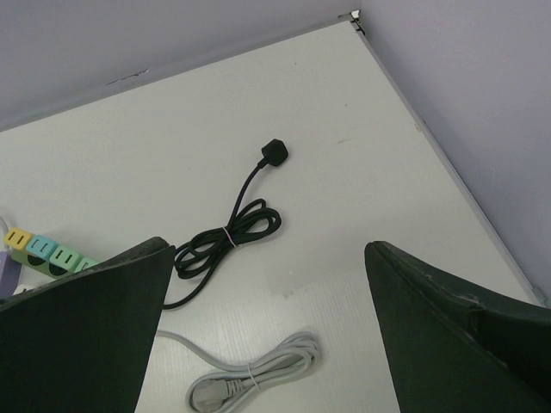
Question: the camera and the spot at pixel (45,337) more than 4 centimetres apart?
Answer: Yes.

